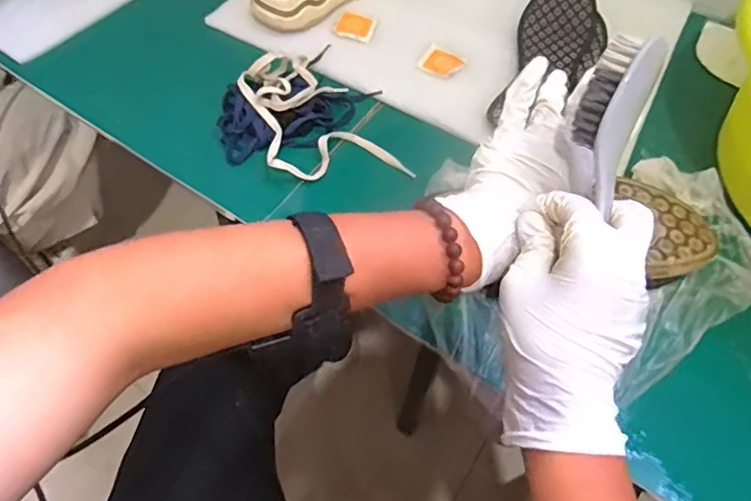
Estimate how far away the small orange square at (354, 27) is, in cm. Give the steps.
Edge pixels: (336, 21), (374, 32)
Real span ≈ 4.8 cm
Span in pixels = √((374 − 336)² + (32 − 21)²) = 40 px
Focal length ≈ 570 px
Distance from the camera = focal length × real span ÷ span in pixels = 570 × 4.8 ÷ 40 = 68.4 cm
